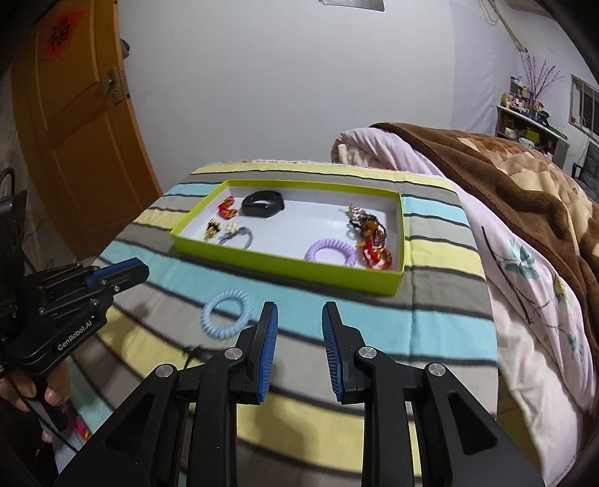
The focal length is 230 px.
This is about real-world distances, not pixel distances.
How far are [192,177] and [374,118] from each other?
124.9 cm

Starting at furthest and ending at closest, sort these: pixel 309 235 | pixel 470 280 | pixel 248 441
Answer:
1. pixel 309 235
2. pixel 470 280
3. pixel 248 441

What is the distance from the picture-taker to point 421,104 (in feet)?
3.91

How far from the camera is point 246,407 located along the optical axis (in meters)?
0.15

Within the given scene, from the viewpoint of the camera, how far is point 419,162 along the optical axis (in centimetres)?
47.8

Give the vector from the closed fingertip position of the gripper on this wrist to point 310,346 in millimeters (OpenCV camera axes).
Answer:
(9, 45, 57)

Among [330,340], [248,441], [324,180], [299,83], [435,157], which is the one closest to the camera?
[330,340]

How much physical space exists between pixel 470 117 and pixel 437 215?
189.9 centimetres

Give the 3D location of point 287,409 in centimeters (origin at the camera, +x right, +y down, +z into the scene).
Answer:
(-0.8, 12.1, 14.7)

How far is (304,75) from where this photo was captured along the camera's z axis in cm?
100.9

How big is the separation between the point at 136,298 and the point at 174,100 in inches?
49.13

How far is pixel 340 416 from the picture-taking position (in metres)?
0.14

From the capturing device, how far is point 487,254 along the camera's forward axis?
31.1 centimetres

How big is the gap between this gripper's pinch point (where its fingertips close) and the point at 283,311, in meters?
0.09

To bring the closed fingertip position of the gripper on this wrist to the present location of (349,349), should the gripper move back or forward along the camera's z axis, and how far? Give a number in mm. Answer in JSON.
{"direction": "back", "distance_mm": 46}

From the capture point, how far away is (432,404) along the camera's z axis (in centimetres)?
5.2

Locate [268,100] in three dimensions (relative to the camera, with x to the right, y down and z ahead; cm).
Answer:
(-16.4, -84.2, 107.8)

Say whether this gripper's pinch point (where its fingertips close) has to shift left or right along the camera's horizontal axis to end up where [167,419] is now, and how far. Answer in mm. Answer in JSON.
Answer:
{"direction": "left", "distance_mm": 41}

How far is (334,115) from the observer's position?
1201 millimetres

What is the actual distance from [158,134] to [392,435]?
59.80 inches

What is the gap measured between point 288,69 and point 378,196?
3.761ft

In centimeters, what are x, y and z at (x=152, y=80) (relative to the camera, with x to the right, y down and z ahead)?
(-81.2, -95.0, 81.7)

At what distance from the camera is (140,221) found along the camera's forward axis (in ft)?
1.22

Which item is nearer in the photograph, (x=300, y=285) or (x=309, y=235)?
(x=300, y=285)

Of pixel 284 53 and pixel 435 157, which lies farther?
pixel 284 53

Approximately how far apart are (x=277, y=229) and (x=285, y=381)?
0.19 metres

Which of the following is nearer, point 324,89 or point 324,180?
point 324,180
